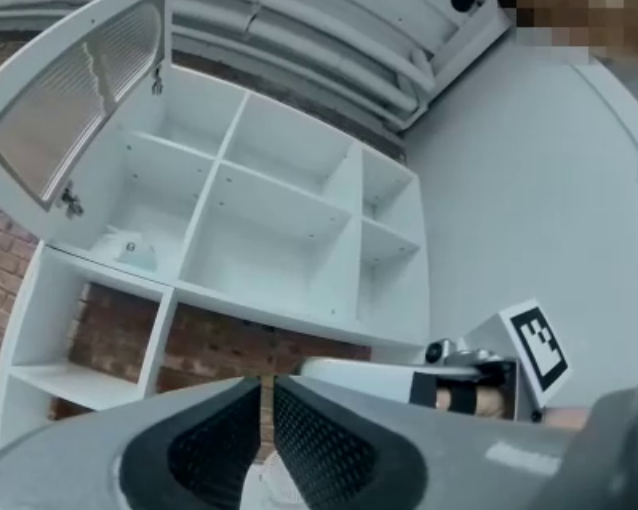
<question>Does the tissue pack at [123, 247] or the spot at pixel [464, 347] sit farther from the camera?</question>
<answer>tissue pack at [123, 247]</answer>
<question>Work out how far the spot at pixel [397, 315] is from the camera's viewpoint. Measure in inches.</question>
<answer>31.6</answer>
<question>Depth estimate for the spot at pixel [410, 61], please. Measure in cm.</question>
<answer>131.3</answer>
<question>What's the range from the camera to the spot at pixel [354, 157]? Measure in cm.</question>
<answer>81.9</answer>
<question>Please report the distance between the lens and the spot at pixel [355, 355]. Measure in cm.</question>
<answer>90.9</answer>
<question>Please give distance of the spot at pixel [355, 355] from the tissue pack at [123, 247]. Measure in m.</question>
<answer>0.854</answer>
